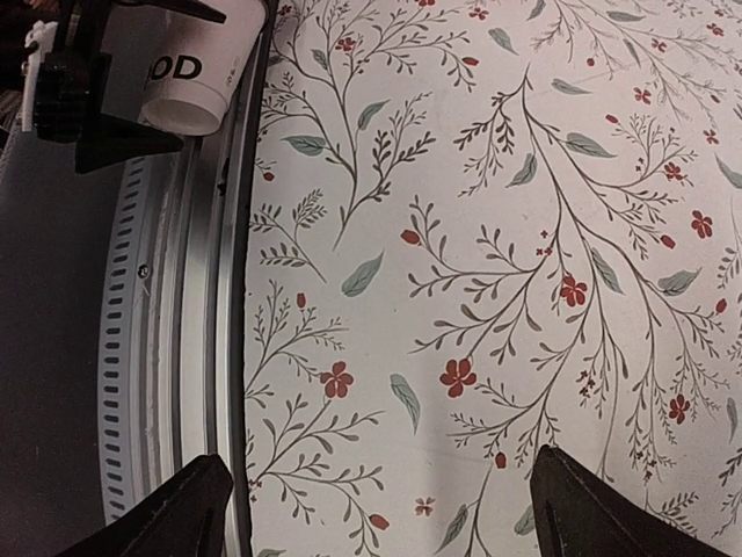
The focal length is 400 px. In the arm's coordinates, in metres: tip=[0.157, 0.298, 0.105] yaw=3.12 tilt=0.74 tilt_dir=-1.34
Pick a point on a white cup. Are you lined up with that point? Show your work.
White cup: at (197, 70)
Where the gripper would land if lowered straight down: (423, 432)
Gap right in the image ~ -0.127 m
Gap up in the image ~ 0.218 m
Image right, in the arm's axes = (cos(yaw), sin(yaw)) = (cos(3.12), sin(3.12)) = (-1.000, 0.022)
Image up, in the arm's axes = (-sin(yaw), cos(yaw)) = (-0.022, -1.000)
Move = gap right * image right + gap up * image up = -0.127 * (-1.000, 0.022) + 0.218 * (-0.022, -1.000) = (0.122, -0.221) m
Goal = tip + move = (0.157, 0.298) + (0.122, -0.221) = (0.279, 0.077) m
Length of the move = sqrt(0.122**2 + (-0.221)**2) = 0.252 m
Lined up (within 0.02 m)? 0.252 >= 0.02, so no
